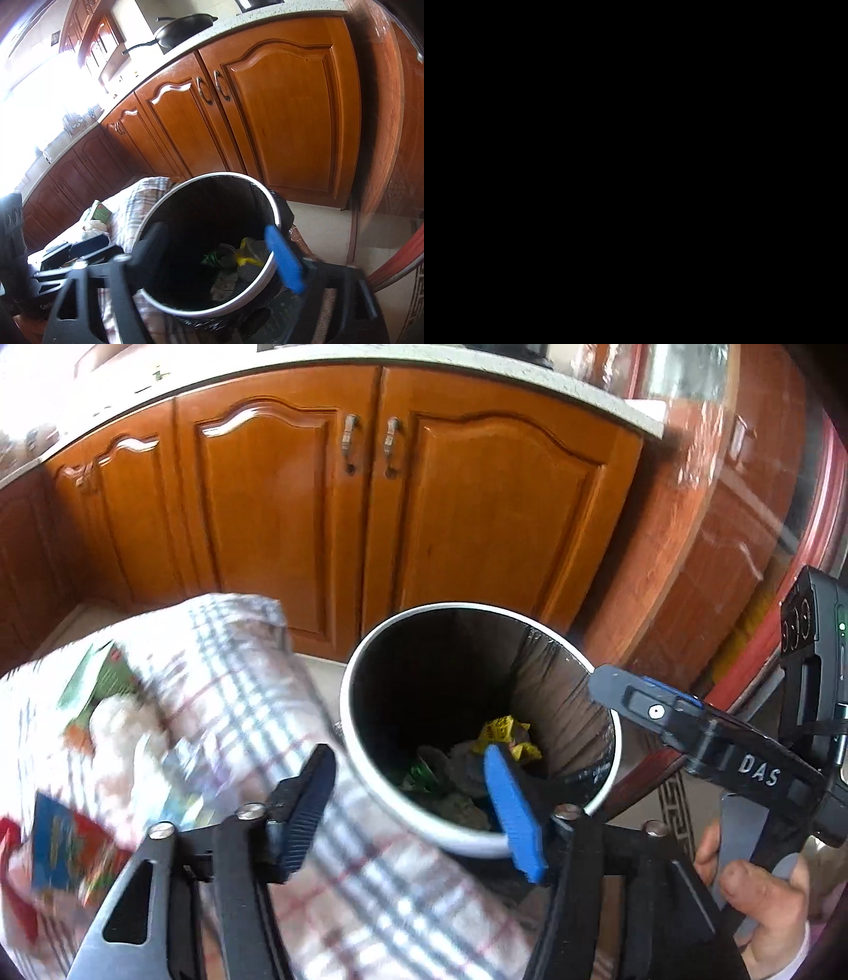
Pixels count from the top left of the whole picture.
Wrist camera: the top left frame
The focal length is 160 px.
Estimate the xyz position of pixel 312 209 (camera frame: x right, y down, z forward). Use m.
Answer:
(0.441, 0.126, 0.639)

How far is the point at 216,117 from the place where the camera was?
557mm

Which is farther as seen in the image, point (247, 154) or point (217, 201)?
point (247, 154)

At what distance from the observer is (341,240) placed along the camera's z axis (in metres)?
0.48

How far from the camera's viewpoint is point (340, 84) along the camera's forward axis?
0.26 metres

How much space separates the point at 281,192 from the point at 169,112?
23.93 inches

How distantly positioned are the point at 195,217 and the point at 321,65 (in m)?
0.45

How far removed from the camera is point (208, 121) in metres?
0.59

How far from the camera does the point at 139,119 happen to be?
0.81 metres

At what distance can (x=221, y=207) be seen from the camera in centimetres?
27.0

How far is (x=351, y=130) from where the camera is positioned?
0.32 metres

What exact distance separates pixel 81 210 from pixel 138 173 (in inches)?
27.56

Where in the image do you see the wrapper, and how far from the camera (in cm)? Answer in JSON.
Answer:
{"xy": [245, 258], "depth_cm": 20.7}

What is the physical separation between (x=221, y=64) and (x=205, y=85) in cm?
9.6

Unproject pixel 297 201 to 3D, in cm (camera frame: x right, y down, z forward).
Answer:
(36.1, 8.7, 65.2)

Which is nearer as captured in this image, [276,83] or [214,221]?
[214,221]

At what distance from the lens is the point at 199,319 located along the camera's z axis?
12.1 centimetres

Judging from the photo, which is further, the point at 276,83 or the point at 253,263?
the point at 276,83

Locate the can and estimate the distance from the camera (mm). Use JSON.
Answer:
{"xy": [212, 258], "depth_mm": 268}
